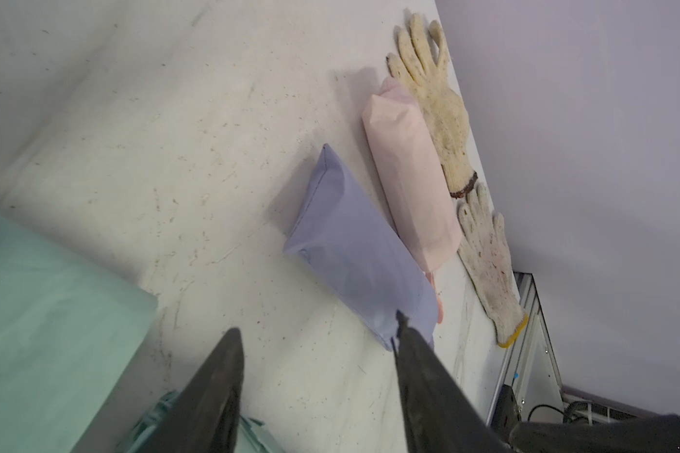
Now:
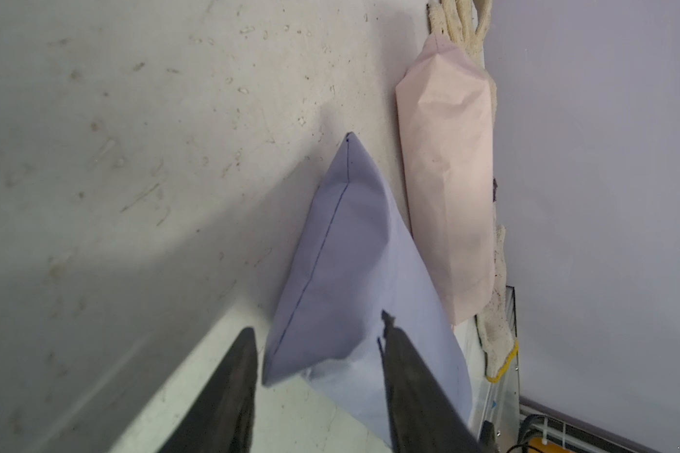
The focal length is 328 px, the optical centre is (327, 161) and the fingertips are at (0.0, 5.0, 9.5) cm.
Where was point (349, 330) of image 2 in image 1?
[317, 229]
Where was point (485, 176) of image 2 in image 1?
[425, 162]
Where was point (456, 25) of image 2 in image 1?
[414, 65]
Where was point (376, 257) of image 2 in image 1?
[336, 202]
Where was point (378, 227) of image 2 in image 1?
[339, 188]
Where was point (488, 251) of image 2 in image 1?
[444, 216]
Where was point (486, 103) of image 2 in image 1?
[415, 117]
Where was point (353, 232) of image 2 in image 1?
[326, 192]
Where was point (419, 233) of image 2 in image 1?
[394, 209]
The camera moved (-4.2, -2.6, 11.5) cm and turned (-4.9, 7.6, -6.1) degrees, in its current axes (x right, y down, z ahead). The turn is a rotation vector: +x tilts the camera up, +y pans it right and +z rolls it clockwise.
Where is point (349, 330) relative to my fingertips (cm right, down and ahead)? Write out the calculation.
Same point in image 1: (317, 229)
Lens distortion: small
With the camera's turn undone = (317, 229) rotated by (4.9, -7.6, 6.1) degrees = (268, 197)
Disparity in y = 197 − 330 = -133 px
Pixels from centre = 197 − 161 = 36 px
Depth = (focal length × move down − pixels from centre × move ahead) ÷ disparity = (328 × (-2.6) − 36 × 11.5) ÷ (-133) = (-852.8 − 414) ÷ (-133) = -1266.8 ÷ (-133) = 9.5 cm
Right of the camera ≈ 0.6 cm
Down from the camera ≈ 4.6 cm
Offset = (right, down, depth) − fingertips = (0.6, 4.6, 9.5) − (0.0, 5.0, 9.5) = (0.6, -0.4, 0.0) cm
Is that point where the fingertips would close? yes
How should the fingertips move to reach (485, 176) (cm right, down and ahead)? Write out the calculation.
Same point in image 1: (425, 162)
Lens distortion: small
With the camera's turn undone = (425, 162) rotated by (4.9, -7.6, 6.1) degrees = (380, 142)
Disparity in x = 380 − 485 = -105 px
Pixels from centre = 380 − 327 = 53 px
Depth = (focal length × move right − pixels from centre × move ahead) ÷ disparity = (328 × (-4.2) − 53 × 11.5) ÷ (-105) = (-1377.6 − 609.5) ÷ (-105) = -1987.1 ÷ (-105) = 18.9 cm
Right of the camera = (x − centre x) × depth ÷ focal length = (485 − 327) × 18.9 ÷ 328 = 9.1 cm
Down from the camera = (y − centre y) × depth ÷ focal length = (176 − 161) × 18.9 ÷ 328 = 0.9 cm
Offset = (right, down, depth) − fingertips = (9.1, 0.9, 18.9) − (0.0, 5.0, 9.5) = (9.1, -4.1, 9.4) cm
Is that point where the fingertips would close? no
